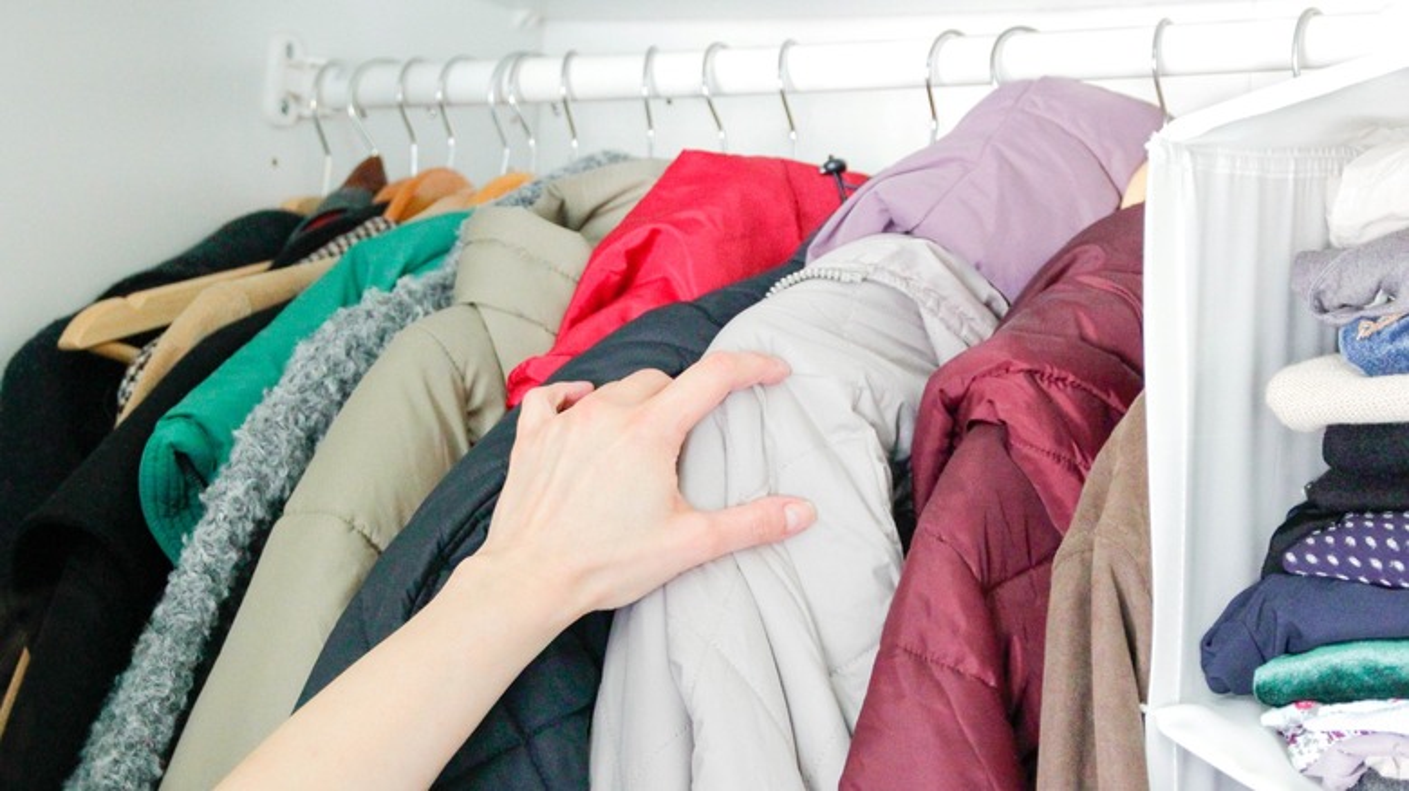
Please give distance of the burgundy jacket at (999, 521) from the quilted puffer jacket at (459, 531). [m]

~0.334 m

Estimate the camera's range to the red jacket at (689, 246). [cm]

Maybe 164.1 cm.

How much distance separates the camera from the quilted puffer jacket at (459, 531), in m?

Depth: 1.394 m.

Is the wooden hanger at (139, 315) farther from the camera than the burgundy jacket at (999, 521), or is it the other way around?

My answer is the wooden hanger.

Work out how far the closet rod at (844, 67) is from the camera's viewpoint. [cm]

The depth is 178.1 cm.

